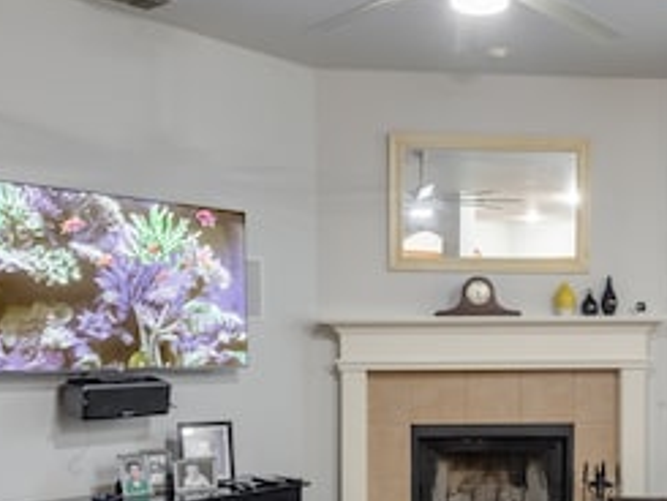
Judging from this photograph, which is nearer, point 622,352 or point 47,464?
point 47,464

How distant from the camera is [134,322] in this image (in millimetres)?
4531

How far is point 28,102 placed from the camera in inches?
175

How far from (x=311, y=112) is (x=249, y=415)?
5.85 ft

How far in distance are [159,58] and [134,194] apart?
0.70 m

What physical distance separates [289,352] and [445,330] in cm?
89

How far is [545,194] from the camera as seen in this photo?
539cm

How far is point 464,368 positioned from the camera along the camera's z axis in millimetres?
5231

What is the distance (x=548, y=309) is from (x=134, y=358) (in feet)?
7.67

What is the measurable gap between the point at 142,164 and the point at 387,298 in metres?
1.53

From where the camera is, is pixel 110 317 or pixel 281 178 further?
pixel 281 178

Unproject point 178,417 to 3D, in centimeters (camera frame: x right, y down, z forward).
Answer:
(-77, 86, 481)

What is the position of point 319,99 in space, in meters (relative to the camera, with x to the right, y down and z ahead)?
(-0.05, -0.86, 5.58)

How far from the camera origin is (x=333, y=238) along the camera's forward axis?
5.49 metres

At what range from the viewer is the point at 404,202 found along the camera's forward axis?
17.9 feet

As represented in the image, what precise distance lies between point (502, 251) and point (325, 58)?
1466 mm

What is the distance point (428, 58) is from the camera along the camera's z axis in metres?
5.24

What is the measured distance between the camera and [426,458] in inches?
210

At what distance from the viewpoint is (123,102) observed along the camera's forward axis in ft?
15.7

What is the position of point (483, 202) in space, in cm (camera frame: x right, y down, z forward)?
(89, -28, 540)

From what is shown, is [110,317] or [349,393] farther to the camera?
[349,393]
